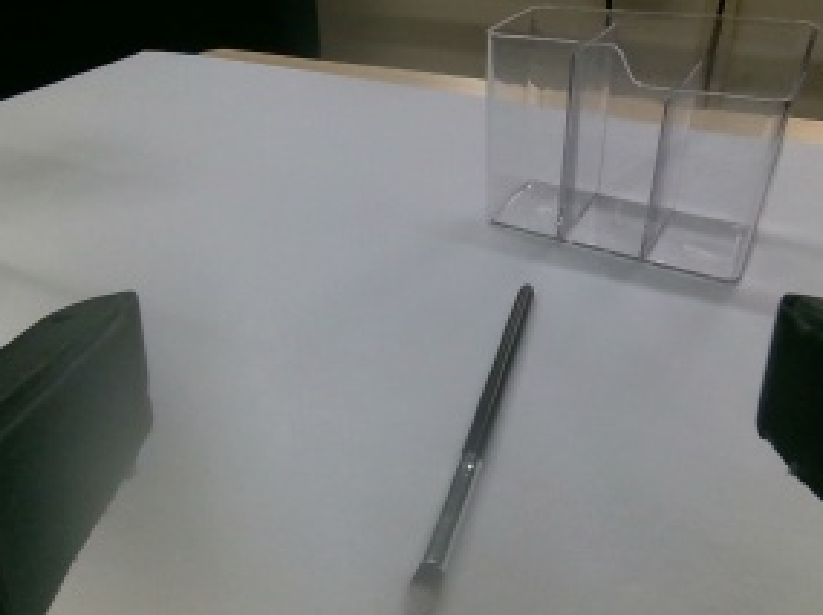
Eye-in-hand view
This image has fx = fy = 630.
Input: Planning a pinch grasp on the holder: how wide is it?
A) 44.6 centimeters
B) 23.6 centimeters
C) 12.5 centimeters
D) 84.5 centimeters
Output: C) 12.5 centimeters
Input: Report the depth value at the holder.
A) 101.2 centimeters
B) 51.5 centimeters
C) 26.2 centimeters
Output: C) 26.2 centimeters
